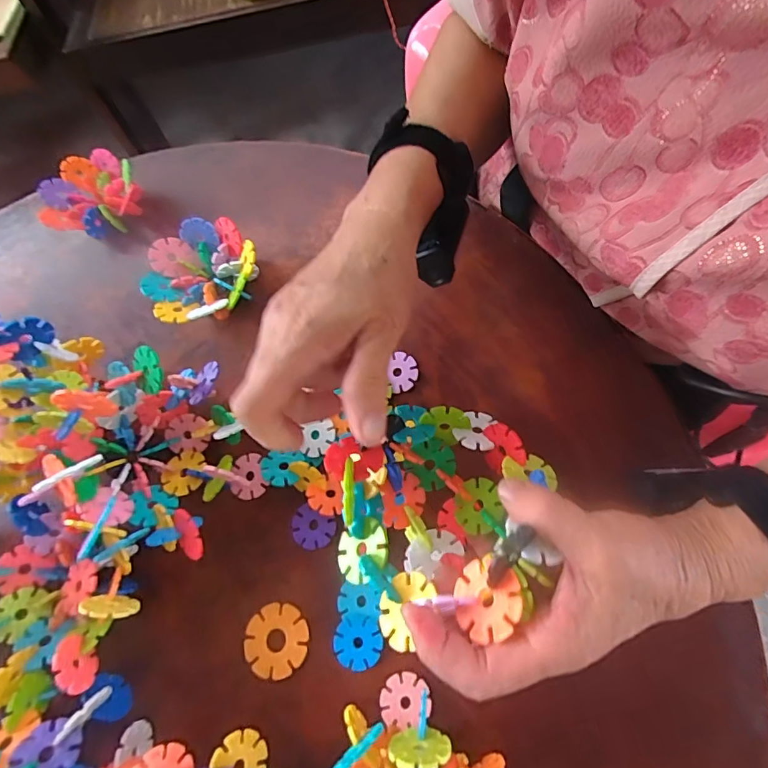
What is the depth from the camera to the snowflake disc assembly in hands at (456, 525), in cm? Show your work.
Opposite edges: (409, 405), (409, 653)
Physical span across the line of sight ≈ 13.4 cm
Span in pixels = 653 - 405 = 248 px
Focal length ≈ 460 px
Distance = focal length × physical span / span in pixels = 460 × 13.4 / 248 = 24.9 cm
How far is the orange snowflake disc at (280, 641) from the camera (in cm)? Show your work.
Opposite edges: (276, 602), (276, 681)
Physical span across the line of sight ≈ 5.3 cm
Span in pixels = 681 - 602 = 79 px
Distance = focal length × physical span / span in pixels = 460 × 5.3 / 79 = 30.9 cm
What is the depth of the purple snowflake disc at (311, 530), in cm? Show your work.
Opposite edges: (292, 519), (332, 540)
Physical span across the line of sight ≈ 3.3 cm
Span in pixels = √((332 - 292)² + (540 - 519)²) = 45 px
Distance = focal length × physical span / span in pixels = 460 × 3.3 / 45 = 33.7 cm
